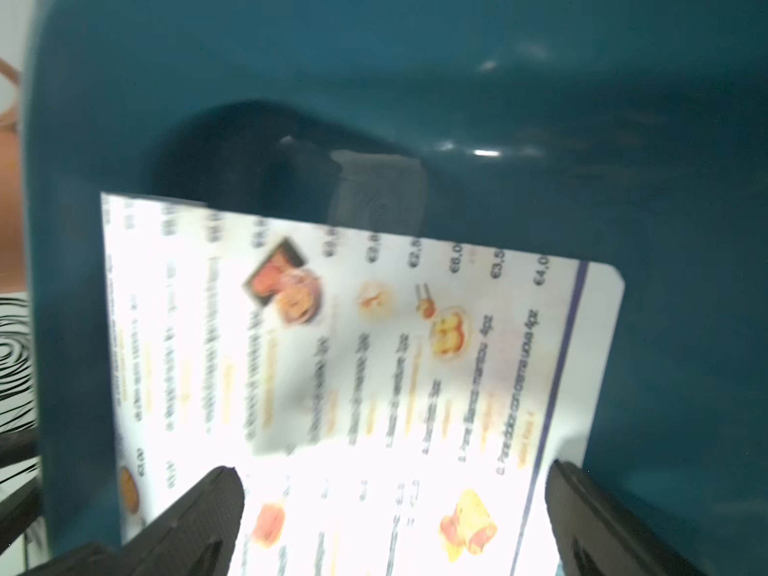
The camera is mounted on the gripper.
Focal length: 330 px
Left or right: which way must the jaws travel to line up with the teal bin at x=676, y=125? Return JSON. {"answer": "right"}
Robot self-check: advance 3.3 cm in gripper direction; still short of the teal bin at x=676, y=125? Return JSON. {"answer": false}
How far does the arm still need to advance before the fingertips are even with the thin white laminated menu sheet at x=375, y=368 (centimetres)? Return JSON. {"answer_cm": 1.5}
